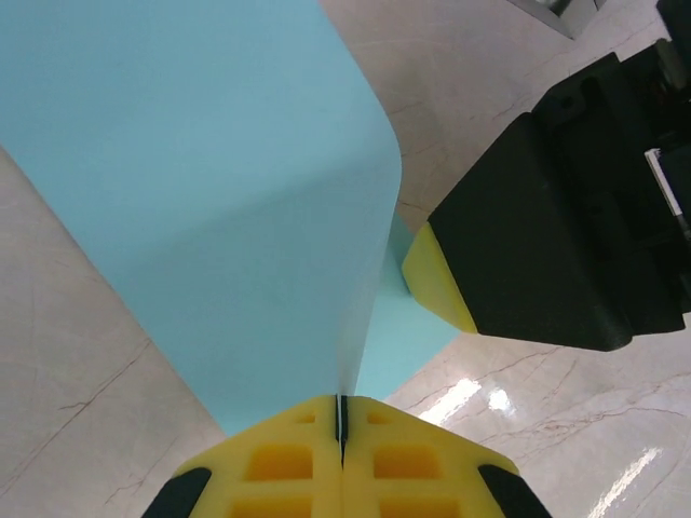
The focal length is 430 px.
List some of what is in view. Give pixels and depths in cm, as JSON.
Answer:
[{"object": "sheet", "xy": [216, 194], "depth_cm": 14.3}]

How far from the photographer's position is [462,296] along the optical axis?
119 millimetres

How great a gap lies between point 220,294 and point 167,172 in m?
0.04

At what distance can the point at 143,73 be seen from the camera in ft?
0.46

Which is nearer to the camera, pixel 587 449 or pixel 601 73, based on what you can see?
pixel 601 73

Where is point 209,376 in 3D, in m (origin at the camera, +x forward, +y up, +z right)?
(0.137, -0.037, -0.042)

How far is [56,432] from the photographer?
124mm

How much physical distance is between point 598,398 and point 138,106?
0.21 meters

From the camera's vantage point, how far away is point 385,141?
16.2cm

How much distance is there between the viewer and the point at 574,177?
0.10m

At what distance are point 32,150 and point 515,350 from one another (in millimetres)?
183

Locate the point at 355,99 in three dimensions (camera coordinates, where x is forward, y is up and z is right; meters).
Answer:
(0.160, 0.061, 0.006)

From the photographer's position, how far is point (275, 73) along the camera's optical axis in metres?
0.15

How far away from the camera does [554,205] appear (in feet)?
0.32

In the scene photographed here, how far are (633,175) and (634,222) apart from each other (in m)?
0.01

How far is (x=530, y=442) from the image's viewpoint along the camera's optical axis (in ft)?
0.54

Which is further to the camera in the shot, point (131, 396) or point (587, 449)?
point (587, 449)

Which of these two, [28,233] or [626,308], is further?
[28,233]
